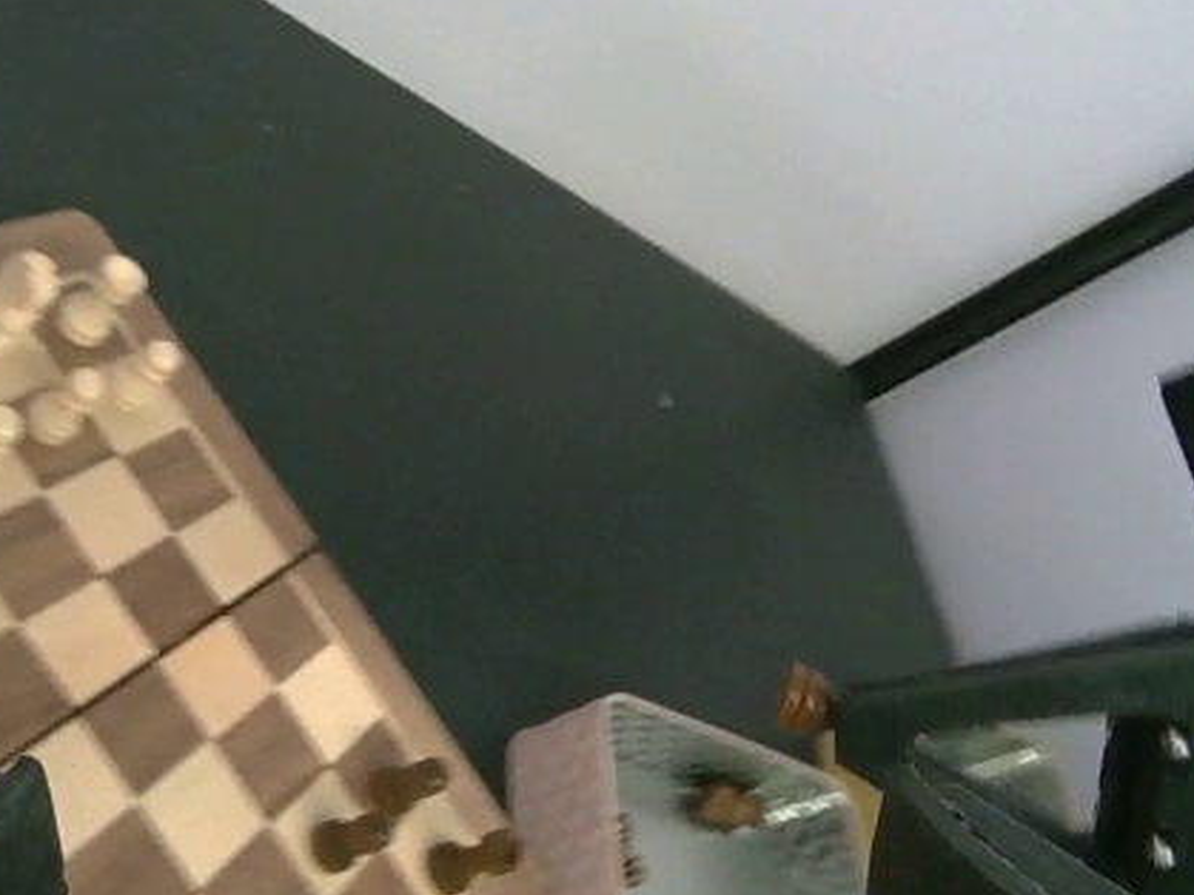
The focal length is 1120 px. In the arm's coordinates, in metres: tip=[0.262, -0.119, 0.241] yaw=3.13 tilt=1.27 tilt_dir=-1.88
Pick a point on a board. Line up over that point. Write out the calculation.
Board: pixel (126, 614)
Spot straight below the gripper: below the image
Offset right in the image ≈ 0.050 m
Offset up in the image ≈ 0.137 m
Image right, in the arm's axes = (cos(yaw), sin(yaw)) = (cos(3.13), sin(3.13)) = (-1.000, 0.012)
Image up, in the arm's axes = (-sin(yaw), cos(yaw)) = (-0.012, -1.000)
Move = offset right * image right + offset up * image up = 0.050 * (-1.000, 0.012) + 0.137 * (-0.012, -1.000) = (-0.052, -0.136) m
New position = tip + move = (0.262, -0.119) + (-0.052, -0.136) = (0.210, -0.255) m
Length of the move = sqrt((-0.052)^2 + (-0.136)^2) = 0.146 m
Lined up before the move (within 0.02 m)? 0.146 >= 0.02, so no
